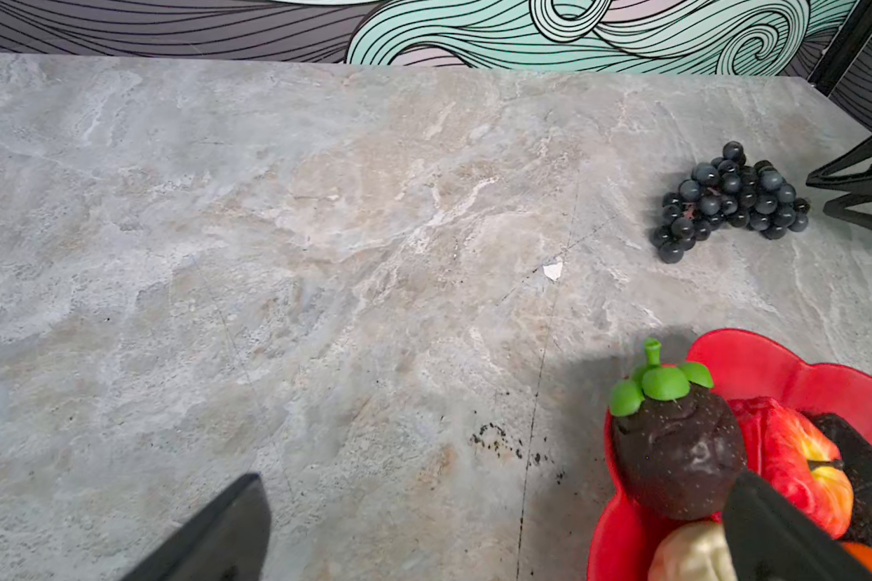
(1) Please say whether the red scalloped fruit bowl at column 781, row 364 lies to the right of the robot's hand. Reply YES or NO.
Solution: YES
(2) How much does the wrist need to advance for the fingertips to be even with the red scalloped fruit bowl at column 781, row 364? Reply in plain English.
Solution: The red scalloped fruit bowl at column 781, row 364: 16.6 centimetres.
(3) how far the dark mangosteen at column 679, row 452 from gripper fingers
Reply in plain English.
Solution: Something like 14.9 centimetres.
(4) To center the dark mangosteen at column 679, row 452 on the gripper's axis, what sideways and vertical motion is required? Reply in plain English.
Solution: The in-plane displacement from the gripper axis to the dark mangosteen at column 679, row 452 amounts to 8.3 centimetres to the right and 9.2 centimetres down.
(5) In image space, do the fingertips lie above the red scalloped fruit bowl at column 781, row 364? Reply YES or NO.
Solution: NO.
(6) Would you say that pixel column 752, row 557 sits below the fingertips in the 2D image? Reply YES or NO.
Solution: YES.
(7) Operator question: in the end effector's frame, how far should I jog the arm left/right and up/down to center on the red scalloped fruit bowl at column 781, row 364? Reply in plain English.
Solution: Go 18.4 centimetres to the right and 12.3 centimetres down.
